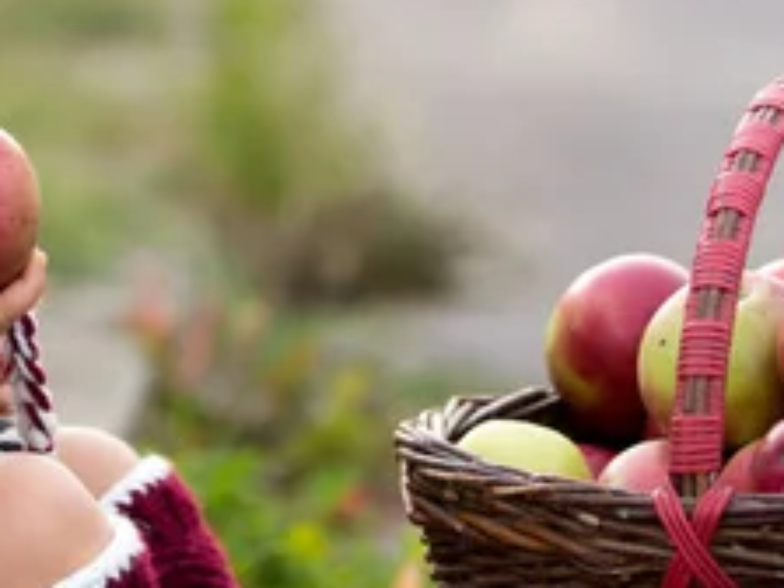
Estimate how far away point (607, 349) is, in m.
5.77
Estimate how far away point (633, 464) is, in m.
5.31
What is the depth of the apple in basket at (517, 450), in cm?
545.7
